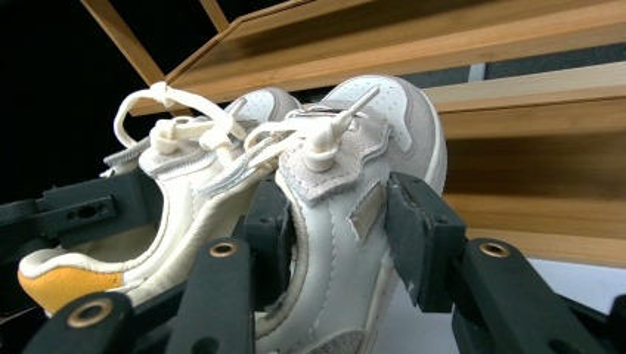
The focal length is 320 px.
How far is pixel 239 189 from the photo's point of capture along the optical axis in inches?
4.11

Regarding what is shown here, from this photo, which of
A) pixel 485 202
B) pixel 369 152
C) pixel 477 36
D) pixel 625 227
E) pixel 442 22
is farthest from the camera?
pixel 485 202

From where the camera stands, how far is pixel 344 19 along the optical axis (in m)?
0.292

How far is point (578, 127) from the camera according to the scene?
0.334 metres

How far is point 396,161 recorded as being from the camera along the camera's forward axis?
11.5 centimetres

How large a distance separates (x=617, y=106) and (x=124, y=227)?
45.4 centimetres

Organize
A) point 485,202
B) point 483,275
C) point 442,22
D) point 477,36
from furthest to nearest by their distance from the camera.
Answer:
point 485,202, point 442,22, point 477,36, point 483,275

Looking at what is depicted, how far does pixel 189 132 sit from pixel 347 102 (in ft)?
0.217

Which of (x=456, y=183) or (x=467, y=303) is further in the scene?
(x=456, y=183)

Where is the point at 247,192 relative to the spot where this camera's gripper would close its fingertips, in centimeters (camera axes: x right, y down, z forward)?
(-3.1, -0.1, -0.3)

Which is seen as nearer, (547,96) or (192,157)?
(192,157)

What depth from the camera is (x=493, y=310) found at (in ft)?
0.174

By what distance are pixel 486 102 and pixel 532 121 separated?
0.065 meters

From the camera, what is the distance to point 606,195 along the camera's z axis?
27.3 centimetres

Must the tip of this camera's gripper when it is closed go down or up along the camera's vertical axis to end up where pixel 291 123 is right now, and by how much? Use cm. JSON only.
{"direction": "up", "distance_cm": 2.5}

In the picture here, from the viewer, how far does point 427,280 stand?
72 millimetres

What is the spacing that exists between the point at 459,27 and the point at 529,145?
0.209 meters

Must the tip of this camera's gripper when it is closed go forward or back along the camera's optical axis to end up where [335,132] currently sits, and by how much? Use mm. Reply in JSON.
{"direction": "back", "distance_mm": 20}

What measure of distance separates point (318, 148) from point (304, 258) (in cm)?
3.0

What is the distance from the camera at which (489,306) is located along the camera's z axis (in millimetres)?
55

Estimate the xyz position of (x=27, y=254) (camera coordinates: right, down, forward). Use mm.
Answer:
(-106, 29, 118)

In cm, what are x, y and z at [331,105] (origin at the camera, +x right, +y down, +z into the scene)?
(0.8, -3.0, 13.4)

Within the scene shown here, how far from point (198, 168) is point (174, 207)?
0.059 feet

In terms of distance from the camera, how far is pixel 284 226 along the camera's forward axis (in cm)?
7.6

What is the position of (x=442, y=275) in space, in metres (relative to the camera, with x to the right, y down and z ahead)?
(0.029, 0.022, 0.072)

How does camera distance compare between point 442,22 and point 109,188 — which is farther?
point 442,22

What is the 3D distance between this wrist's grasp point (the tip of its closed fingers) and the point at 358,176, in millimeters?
22
